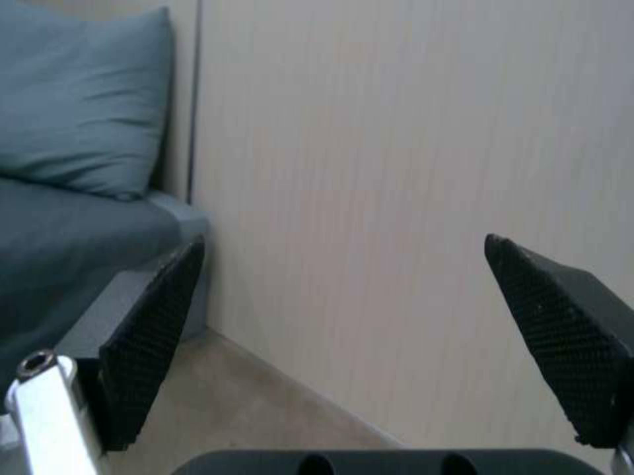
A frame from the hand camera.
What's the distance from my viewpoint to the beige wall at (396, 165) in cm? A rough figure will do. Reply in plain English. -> The depth at the beige wall at (396, 165) is 62 cm.
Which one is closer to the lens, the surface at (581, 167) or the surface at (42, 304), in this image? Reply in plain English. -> The surface at (581, 167) and the surface at (42, 304) differ in depth, and the closer of them is the surface at (581, 167).
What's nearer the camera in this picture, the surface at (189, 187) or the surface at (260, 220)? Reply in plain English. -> For the surface at (189, 187) versus the surface at (260, 220), closer to the camera is the surface at (260, 220).
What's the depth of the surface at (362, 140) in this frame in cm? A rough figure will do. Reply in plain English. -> The camera sees the surface at (362, 140) at a depth of 65 cm.
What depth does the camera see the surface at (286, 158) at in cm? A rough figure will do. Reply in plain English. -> In this image, the depth of the surface at (286, 158) is roughly 76 cm.
